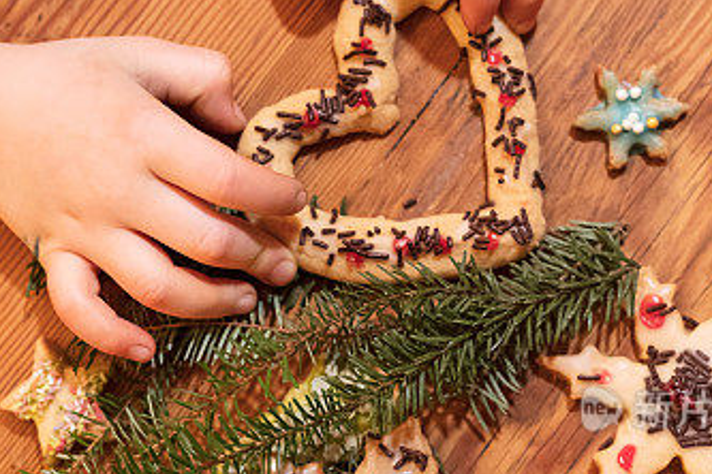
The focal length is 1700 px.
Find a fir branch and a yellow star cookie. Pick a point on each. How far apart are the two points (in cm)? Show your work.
Fir branch: at (364, 385), depth ≈ 48.4 cm
Yellow star cookie: at (60, 400), depth ≈ 51.0 cm
Difference in the image plane ≈ 9.1 cm
Depth difference = 51.0 - 48.4 = 2.6 cm
Total distance = √(difference in the image plane² + depth difference²) = √(9.1² + 2.6²) = 9.5 cm
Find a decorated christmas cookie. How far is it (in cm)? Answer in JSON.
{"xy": [381, 114], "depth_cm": 50.8}
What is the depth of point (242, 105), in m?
0.523
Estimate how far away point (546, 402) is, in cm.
51.2
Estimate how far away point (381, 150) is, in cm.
51.9
